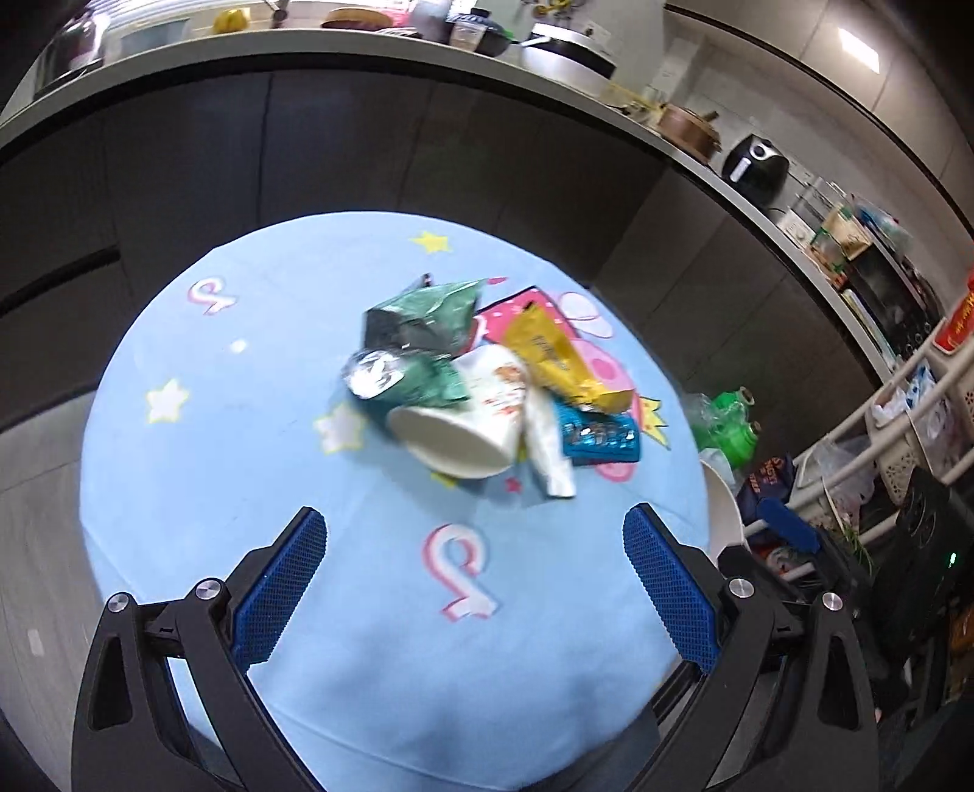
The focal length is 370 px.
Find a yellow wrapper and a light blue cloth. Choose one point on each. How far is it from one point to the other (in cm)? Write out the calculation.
Yellow wrapper: pixel (539, 342), depth ≈ 27.9 cm
Light blue cloth: pixel (387, 694), depth ≈ 15.2 cm
Offset across the image ≈ 22.3 cm
Depth offset = 27.9 − 15.2 = 12.7 cm
Total distance = √(offset across the image² + depth offset²) = √(22.3² + 12.7²) = 25.7 cm
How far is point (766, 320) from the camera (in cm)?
99.0
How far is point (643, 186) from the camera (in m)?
1.152
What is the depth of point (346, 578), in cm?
18.4
